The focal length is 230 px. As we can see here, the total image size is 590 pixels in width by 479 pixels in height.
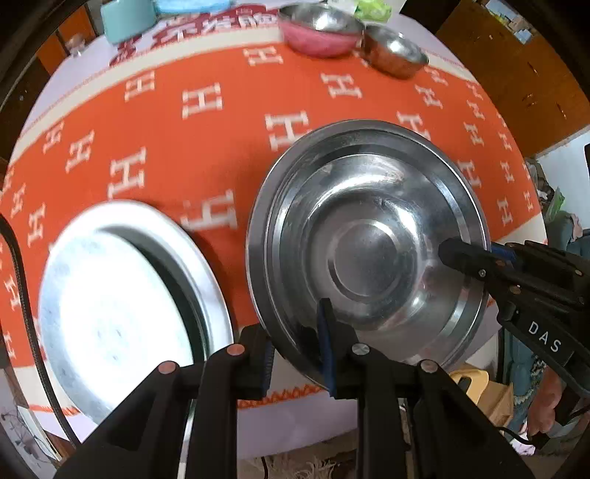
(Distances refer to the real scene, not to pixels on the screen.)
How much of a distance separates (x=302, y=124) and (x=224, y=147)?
0.276 ft

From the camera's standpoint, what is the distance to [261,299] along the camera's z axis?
0.091m

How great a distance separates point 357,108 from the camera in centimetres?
22.7

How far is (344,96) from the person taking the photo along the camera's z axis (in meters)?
0.228

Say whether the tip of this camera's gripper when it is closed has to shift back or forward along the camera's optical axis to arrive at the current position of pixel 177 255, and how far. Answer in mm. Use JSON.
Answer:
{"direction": "forward", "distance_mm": 24}

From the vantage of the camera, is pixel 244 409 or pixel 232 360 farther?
pixel 244 409

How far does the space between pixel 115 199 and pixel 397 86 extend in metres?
0.398

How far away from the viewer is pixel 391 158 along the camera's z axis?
0.413 ft

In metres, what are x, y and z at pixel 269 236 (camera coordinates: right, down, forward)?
(-0.010, -0.006, 0.096)

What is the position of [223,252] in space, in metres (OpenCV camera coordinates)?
(-0.057, 0.002, 0.179)

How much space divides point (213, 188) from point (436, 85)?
435 millimetres

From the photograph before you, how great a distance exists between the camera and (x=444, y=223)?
0.438 ft

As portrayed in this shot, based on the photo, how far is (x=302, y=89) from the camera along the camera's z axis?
22.0 cm

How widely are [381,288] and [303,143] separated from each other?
10.6 cm

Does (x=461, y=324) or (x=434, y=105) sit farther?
(x=434, y=105)

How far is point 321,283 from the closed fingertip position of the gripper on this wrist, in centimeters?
2.4

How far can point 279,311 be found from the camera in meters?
0.093

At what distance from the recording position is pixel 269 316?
91 mm

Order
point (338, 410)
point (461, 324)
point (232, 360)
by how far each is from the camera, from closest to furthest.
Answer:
1. point (232, 360)
2. point (461, 324)
3. point (338, 410)

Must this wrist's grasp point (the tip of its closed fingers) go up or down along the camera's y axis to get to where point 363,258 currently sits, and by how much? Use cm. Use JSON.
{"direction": "up", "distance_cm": 2.8}

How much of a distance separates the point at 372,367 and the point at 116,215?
210 mm

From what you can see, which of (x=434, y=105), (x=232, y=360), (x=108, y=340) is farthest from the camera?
(x=434, y=105)

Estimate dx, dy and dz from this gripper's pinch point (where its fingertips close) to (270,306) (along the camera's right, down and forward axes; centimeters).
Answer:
(-0.9, -1.1, -3.9)

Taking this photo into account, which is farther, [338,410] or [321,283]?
[338,410]

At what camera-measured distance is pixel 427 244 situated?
143 millimetres

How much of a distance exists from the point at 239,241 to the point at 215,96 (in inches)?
6.81

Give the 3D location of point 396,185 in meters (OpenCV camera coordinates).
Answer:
(0.069, -0.043, 0.137)
